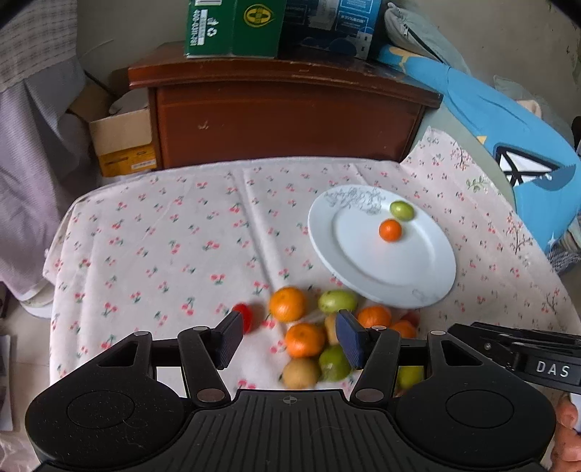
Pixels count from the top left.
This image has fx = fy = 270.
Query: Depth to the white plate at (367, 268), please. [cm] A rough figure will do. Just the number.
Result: 30
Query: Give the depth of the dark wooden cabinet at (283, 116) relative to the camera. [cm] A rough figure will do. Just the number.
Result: 36
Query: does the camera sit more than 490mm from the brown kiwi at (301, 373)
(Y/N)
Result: N
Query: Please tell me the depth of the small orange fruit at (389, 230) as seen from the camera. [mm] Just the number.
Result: 326
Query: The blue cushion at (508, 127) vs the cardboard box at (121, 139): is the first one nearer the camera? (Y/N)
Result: Y
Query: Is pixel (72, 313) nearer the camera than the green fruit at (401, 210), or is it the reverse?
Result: pixel (72, 313)
